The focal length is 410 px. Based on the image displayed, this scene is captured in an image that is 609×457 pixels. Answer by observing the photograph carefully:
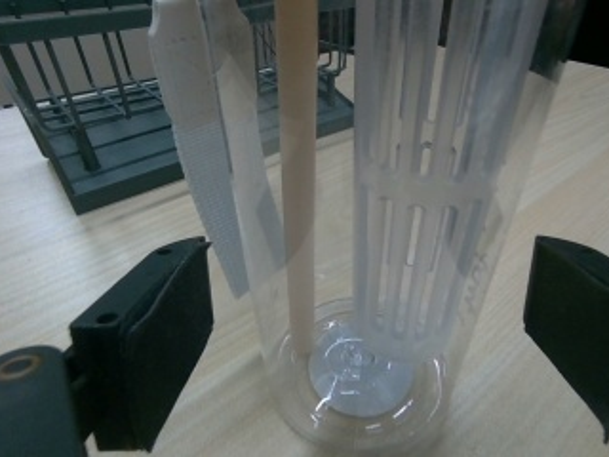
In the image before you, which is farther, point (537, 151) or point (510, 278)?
point (537, 151)

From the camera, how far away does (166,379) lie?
7.9 centimetres

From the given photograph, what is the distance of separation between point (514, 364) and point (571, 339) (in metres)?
0.090

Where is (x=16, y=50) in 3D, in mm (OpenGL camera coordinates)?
(-902, 560, -1365)

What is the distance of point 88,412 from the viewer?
2.60 inches

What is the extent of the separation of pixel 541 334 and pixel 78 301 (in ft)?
0.635

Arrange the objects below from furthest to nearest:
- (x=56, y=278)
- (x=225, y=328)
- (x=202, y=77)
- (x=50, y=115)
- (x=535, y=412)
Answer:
(x=50, y=115), (x=56, y=278), (x=225, y=328), (x=535, y=412), (x=202, y=77)

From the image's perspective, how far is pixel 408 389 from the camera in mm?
127

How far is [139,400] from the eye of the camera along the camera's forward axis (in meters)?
0.070

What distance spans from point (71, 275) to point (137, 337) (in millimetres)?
172

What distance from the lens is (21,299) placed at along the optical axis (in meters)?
0.203

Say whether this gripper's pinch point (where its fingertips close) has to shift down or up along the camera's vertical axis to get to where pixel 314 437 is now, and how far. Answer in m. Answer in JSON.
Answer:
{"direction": "down", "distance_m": 0.062}

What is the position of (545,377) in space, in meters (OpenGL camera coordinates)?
(0.094, -0.058, -0.153)

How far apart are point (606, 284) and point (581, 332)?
12 millimetres

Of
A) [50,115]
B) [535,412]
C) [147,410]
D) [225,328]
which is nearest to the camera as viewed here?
[147,410]

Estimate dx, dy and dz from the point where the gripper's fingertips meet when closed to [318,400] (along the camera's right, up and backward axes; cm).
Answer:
(-1.4, -4.8, -2.1)

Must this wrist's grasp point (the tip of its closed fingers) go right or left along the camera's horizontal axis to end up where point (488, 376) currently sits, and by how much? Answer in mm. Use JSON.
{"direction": "right", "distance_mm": 53}

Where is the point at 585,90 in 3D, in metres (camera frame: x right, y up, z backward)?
(0.308, 0.152, -0.427)

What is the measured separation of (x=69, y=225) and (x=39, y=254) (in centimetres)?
2.6

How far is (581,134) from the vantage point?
1.095ft

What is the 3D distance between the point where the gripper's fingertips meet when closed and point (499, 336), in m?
0.095

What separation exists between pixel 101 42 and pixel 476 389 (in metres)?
1.683

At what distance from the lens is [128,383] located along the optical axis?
2.66 inches

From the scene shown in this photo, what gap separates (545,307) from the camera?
88mm

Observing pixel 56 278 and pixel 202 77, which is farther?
pixel 56 278

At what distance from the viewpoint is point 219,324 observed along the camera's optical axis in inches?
7.25

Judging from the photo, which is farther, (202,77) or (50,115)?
(50,115)
